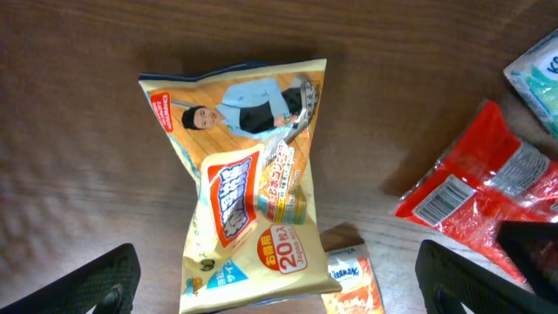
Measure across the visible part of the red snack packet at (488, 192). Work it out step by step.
True size ≈ 9.6 cm
Edges: (461, 242), (518, 138)
Size in pixels = √((518 − 461)² + (242 − 138)²) = 119 px
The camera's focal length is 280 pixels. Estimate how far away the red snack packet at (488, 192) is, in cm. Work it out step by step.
Distance = focal length × true size / size in pixels = 280 × 9.6 / 119 = 22.6 cm
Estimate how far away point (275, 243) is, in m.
0.22
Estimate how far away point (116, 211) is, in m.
0.28
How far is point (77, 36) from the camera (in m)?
0.23
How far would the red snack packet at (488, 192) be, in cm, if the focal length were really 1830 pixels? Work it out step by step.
Distance = focal length × true size / size in pixels = 1830 × 9.6 / 119 = 147.6 cm
